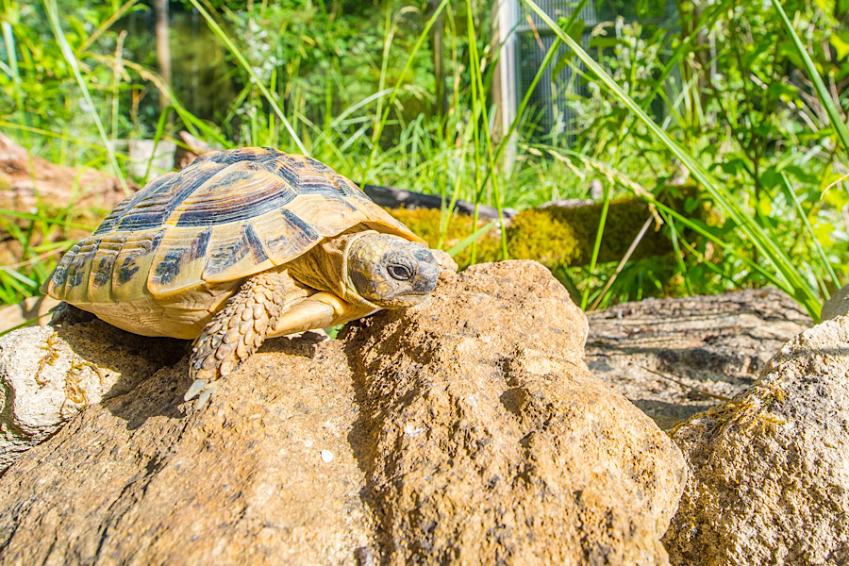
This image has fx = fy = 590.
Pixel (x=252, y=244) is more remote from the camera than pixel (x=192, y=450) by 4 centimeters.
From the lens, the tortoise @ (x=243, y=258) is about 23 centimeters away.
Pixel (x=180, y=463) is at a depth of 20 centimeters.
Pixel (x=180, y=463) and the tortoise @ (x=243, y=258) are 8 centimeters apart.
Pixel (x=502, y=355) lies at roughly 23 centimeters from the camera.
